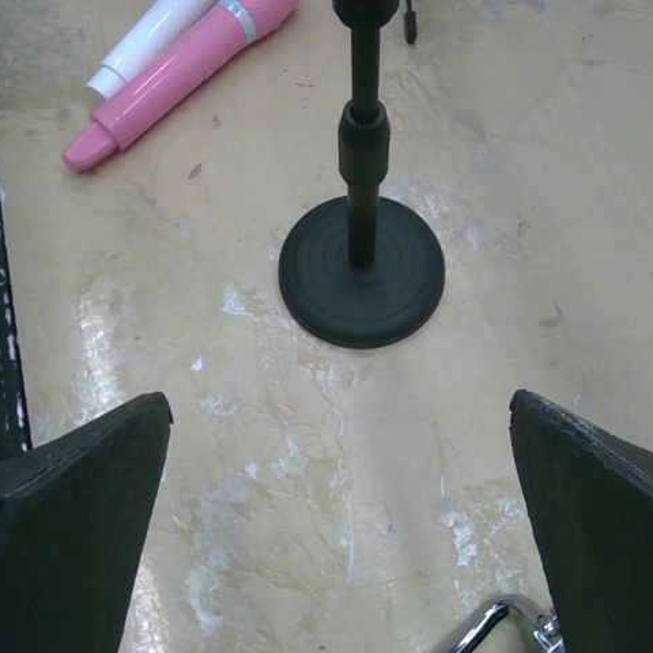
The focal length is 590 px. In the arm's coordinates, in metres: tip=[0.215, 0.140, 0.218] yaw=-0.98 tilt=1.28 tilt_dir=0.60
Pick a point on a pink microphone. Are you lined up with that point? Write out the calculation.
Pink microphone: at (125, 121)
Spot straight below the gripper: (343, 547)
Gap right in the image ≈ -0.155 m
Gap up in the image ≈ 0.282 m
Image right, in the arm's axes = (cos(yaw), sin(yaw)) = (cos(-0.98), sin(-0.98)) = (0.557, -0.830)
Image up, in the arm's axes = (-sin(yaw), cos(yaw)) = (0.830, 0.557)
Move = gap right × image right + gap up × image up = -0.155 × (0.557, -0.830) + 0.282 × (0.830, 0.557) = (0.148, 0.286) m
Goal = tip + move = (0.215, 0.140) + (0.148, 0.286) = (0.363, 0.426) m
Length of the move = √(0.148² + 0.286²) = 0.322 m
Lined up (within 0.02 m)? 0.322 ≥ 0.02, so no
